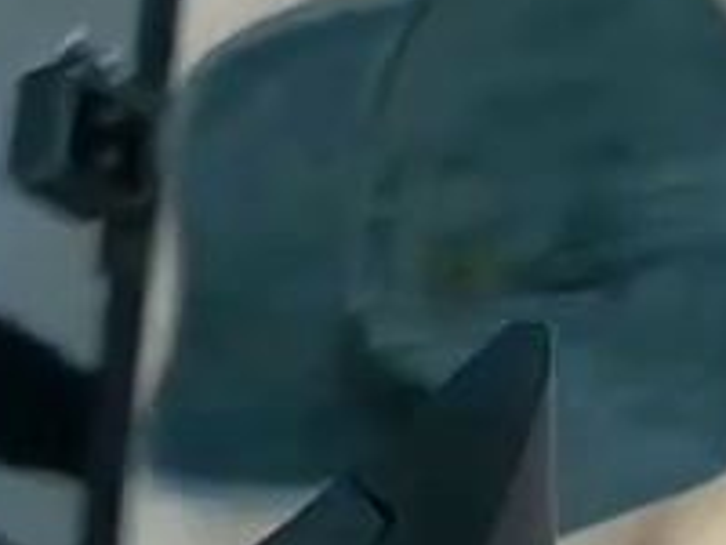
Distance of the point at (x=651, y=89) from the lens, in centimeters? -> Approx. 35.7 centimeters
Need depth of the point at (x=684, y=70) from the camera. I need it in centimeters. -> Approx. 35.4 centimeters
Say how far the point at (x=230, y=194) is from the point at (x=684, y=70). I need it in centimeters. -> Approx. 16.3 centimeters
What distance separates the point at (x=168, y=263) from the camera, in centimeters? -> Approx. 45.7 centimeters
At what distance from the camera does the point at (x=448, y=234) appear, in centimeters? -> Approx. 38.6 centimeters
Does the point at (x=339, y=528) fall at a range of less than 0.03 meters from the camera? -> No
